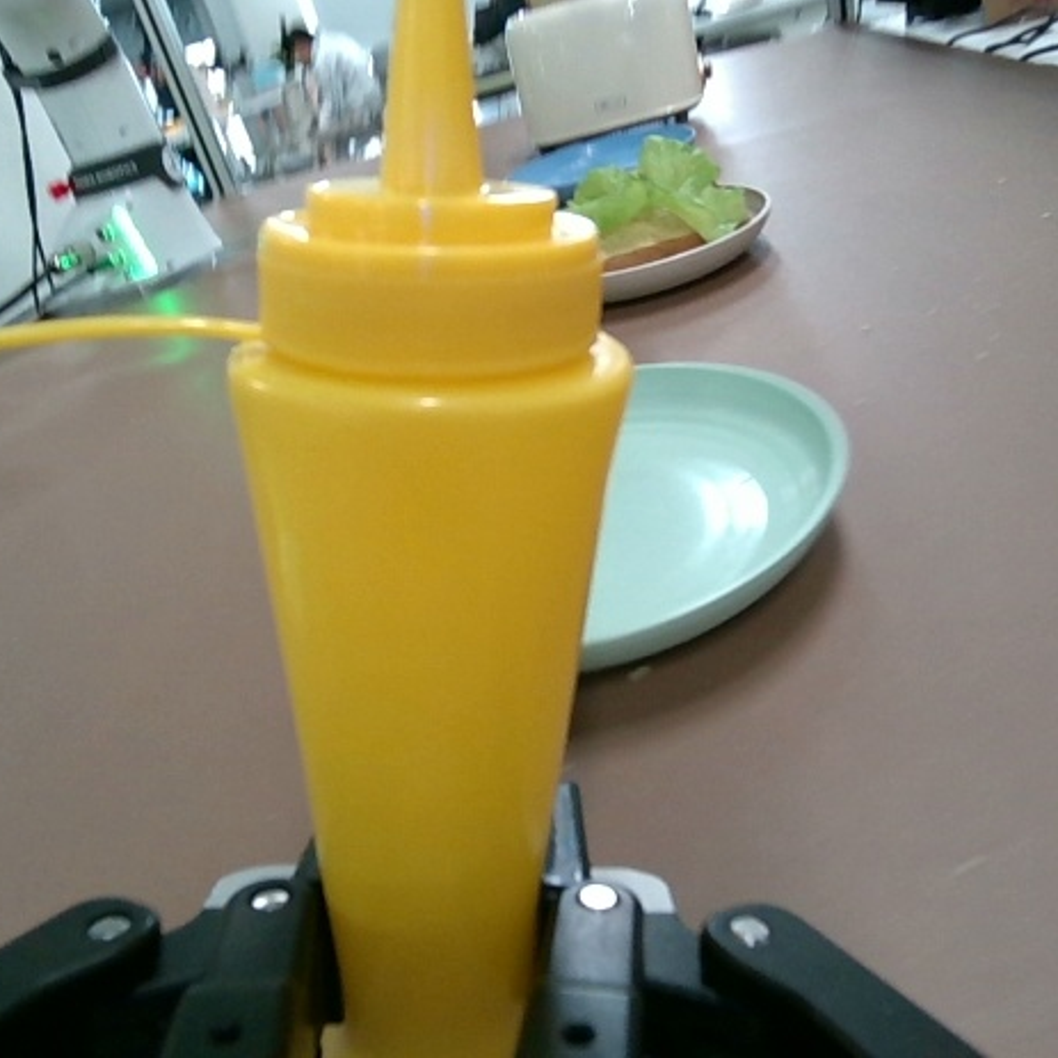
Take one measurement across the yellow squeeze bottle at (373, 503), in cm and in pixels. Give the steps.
True size ≈ 3.9 cm
Opposite edges: (250, 483), (595, 540)
Size in the image = √((595 - 250)² + (540 - 483)²) = 350 px
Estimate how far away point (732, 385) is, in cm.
37.7
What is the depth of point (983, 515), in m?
0.295
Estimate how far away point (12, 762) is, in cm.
31.9
